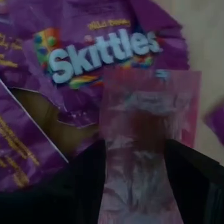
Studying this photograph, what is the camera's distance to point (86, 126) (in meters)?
0.107

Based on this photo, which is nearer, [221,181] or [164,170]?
[221,181]

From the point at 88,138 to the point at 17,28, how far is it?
0.064 meters

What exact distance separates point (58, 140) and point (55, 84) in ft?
0.109

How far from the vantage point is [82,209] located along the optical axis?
62 millimetres

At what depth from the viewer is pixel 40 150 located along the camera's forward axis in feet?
0.327

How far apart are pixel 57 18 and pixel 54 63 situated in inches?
0.85

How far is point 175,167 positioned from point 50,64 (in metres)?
0.073

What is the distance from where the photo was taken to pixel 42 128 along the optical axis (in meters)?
0.108

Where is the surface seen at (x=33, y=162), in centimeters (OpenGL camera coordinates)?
(-3.8, -2.4, -9.8)

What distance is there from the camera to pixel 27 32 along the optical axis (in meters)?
0.094

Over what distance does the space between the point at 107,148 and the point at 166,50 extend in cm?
5.8

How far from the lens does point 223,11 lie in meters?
0.109

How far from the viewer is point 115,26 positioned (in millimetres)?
95

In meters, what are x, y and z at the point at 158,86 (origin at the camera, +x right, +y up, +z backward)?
(0.023, 0.013, -0.101)

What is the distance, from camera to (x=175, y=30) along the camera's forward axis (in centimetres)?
10.3

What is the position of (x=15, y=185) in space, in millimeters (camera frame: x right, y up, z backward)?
(-46, -35, -95)

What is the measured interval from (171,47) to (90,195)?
0.262ft

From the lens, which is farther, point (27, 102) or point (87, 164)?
point (27, 102)

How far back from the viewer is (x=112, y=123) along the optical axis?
104mm
